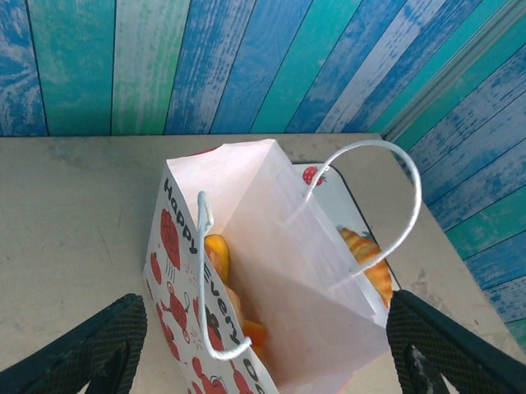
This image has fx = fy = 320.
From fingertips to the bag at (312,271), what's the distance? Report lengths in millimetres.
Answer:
225 mm
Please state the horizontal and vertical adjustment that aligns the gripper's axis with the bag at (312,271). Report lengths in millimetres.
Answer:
45 mm to the right and 133 mm down
